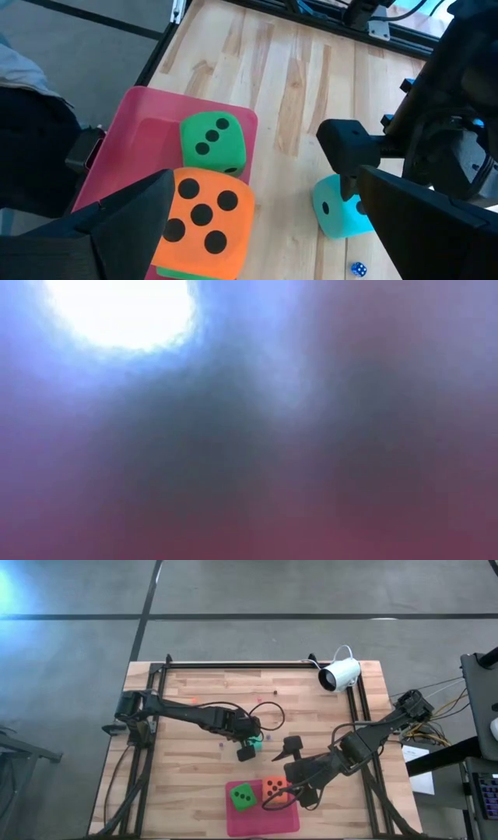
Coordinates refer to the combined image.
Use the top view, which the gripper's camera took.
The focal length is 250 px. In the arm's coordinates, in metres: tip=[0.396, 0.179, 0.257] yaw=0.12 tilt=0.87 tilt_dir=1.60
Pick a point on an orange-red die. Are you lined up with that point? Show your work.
Orange-red die: pixel (207, 226)
Going straight down, the gripper lands at: (246, 226)
Offset right in the picture ~ -0.030 m
Offset up in the picture ~ -0.001 m
Picture right, in the arm's axes = (cos(yaw), sin(yaw)) = (cos(0.12), sin(0.12)) = (0.993, 0.120)
Picture up, in the arm's axes = (-sin(yaw), cos(yaw)) = (-0.120, 0.993)
Move = offset right * picture right + offset up * picture up = -0.030 * (0.993, 0.120) + (-0.001) * (-0.120, 0.993) = (-0.030, -0.005) m
New position = tip + move = (0.396, 0.179) + (-0.030, -0.005) = (0.366, 0.174) m
Distance to move = sqrt((-0.030)**2 + (-0.005)**2) = 0.030 m
Lined up (within 0.02 m)? 0.030 >= 0.02, so no
